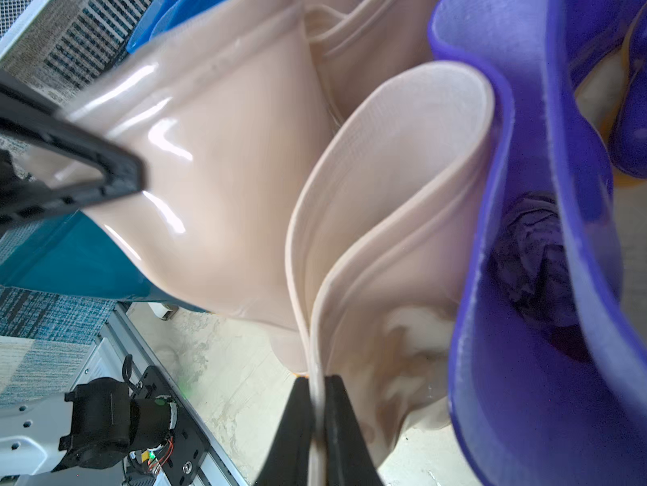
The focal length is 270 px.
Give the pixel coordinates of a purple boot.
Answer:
(523, 295)

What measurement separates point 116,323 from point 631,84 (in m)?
0.88

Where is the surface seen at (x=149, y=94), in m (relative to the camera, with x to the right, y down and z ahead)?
(-0.073, -0.058, 0.112)

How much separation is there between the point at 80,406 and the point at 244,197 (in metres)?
0.39

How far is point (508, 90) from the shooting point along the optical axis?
8.4 centimetres

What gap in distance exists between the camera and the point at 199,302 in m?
0.16

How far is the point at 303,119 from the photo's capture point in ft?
0.43

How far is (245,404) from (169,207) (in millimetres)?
350

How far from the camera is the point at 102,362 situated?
0.57 metres

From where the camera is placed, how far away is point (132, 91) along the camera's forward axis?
11.1 centimetres

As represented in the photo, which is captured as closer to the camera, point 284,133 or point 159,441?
point 284,133

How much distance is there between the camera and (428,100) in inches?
3.92

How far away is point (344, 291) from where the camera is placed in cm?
10.4

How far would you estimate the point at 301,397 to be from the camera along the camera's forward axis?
82 millimetres

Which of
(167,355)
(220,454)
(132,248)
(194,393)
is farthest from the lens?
(167,355)

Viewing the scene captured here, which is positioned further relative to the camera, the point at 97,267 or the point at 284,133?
the point at 97,267

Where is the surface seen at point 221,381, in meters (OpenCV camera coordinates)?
(-0.160, 0.201, 0.425)

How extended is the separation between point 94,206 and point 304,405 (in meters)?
0.13
